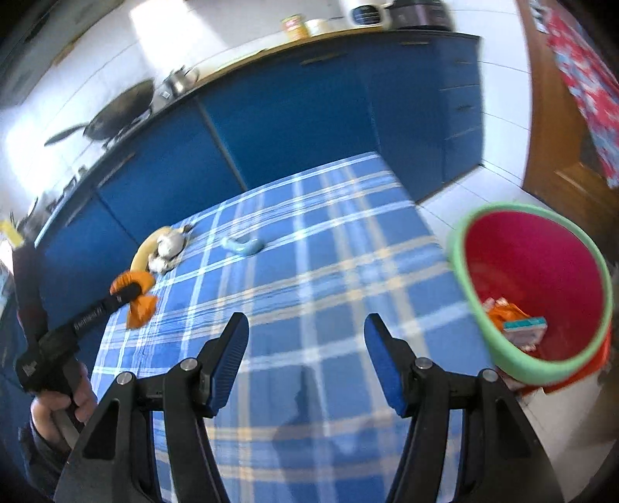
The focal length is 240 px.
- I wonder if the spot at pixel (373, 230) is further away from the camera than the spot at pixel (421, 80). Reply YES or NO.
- NO
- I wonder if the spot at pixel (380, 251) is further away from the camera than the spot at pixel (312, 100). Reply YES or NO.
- NO
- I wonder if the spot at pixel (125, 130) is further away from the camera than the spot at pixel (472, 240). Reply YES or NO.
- YES
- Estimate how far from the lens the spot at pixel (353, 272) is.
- The spot at pixel (353, 272) sits 9.2 inches from the camera.
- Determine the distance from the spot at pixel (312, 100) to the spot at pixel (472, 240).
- The distance from the spot at pixel (312, 100) to the spot at pixel (472, 240) is 22.2 inches.
